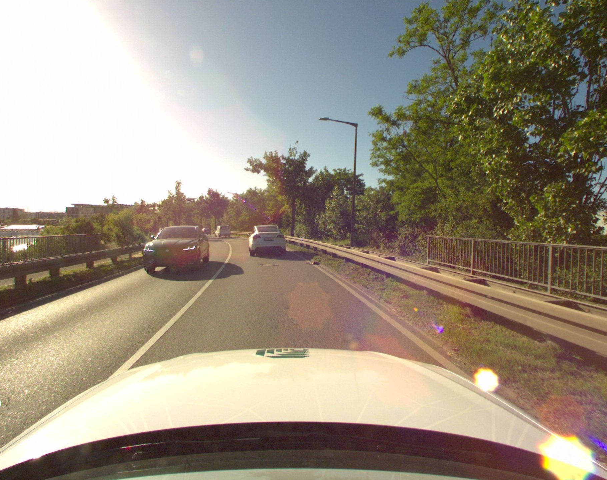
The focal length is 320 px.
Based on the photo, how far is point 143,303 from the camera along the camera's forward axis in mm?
6585

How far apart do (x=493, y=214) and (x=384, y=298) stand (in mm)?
7041

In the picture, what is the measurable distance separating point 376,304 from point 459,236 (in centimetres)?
547

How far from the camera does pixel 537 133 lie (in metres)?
7.05

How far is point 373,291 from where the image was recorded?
7.11m

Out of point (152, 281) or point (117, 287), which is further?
point (152, 281)

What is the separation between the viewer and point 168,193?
185 ft

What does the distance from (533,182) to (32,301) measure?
38.8 ft

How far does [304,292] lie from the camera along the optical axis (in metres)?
7.49

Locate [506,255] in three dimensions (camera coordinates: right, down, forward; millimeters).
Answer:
(4912, 349, 8352)

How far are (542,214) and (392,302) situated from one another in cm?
420

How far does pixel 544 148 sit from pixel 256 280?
7.31 metres

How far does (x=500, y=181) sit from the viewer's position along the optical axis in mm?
8617

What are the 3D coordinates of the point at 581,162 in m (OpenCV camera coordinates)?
(5.32, -1.48, 6.64)

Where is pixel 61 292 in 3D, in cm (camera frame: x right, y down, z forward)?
(-604, 129, 762)

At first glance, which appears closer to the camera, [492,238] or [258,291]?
[258,291]

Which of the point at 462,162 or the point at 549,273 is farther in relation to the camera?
the point at 462,162

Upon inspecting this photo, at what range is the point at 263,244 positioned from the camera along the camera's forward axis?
1582 cm

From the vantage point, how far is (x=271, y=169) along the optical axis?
26.5 m

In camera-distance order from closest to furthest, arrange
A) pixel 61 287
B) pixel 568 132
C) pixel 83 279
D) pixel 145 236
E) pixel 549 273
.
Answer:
pixel 568 132
pixel 549 273
pixel 61 287
pixel 83 279
pixel 145 236

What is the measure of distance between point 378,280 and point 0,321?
7.62m

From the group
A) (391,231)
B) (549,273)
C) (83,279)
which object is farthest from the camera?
(391,231)

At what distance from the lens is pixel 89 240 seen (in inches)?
628
